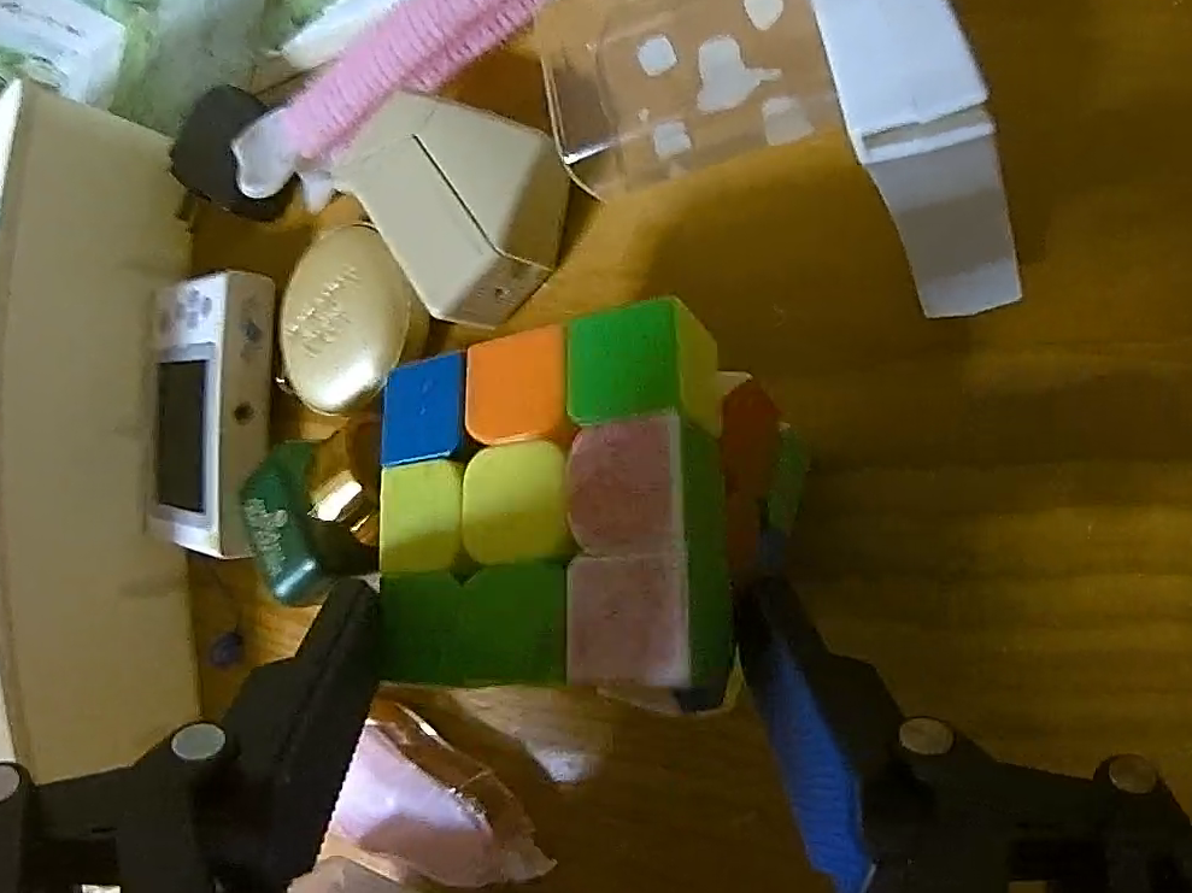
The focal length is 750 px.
Input: A case fits the multicoloured puzzle cube located at [550, 470] snugly. Would there be room to spare if the colourful puzzle cube located at [636, 360] were put in it instead?
Output: yes
Input: If each had a box made to fit it snugly and you swapped their boxes, which would not fit in its new box, the multicoloured puzzle cube located at [550, 470] or the colourful puzzle cube located at [636, 360]?
Output: the multicoloured puzzle cube
